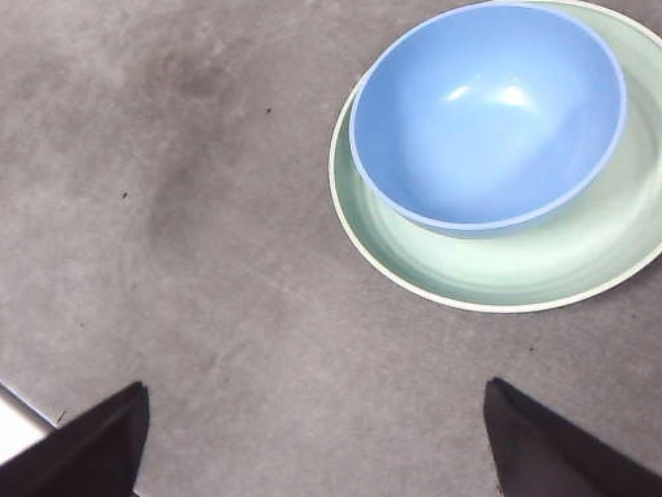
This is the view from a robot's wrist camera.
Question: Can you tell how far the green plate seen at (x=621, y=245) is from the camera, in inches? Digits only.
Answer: 12.2

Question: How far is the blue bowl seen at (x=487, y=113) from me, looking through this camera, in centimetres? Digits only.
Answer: 37.2

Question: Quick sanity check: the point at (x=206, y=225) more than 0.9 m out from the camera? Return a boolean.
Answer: false

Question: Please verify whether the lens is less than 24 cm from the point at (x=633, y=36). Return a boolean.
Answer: false

